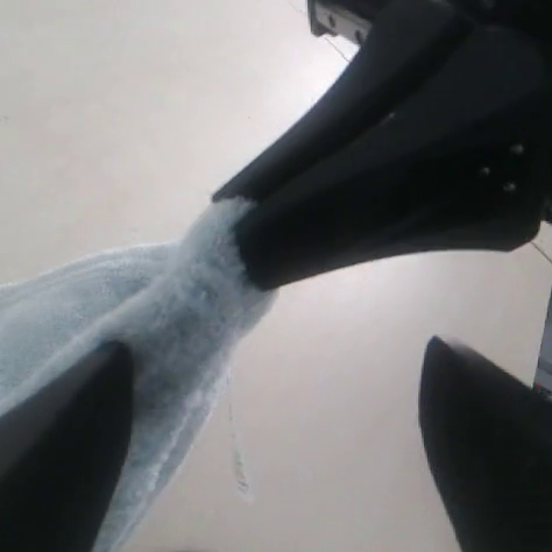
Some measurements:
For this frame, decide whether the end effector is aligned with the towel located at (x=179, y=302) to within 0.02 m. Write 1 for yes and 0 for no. 0
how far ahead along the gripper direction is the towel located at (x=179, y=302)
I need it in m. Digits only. 0.006
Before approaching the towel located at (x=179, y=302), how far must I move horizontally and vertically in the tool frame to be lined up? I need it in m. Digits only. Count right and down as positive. [-0.022, -0.021]
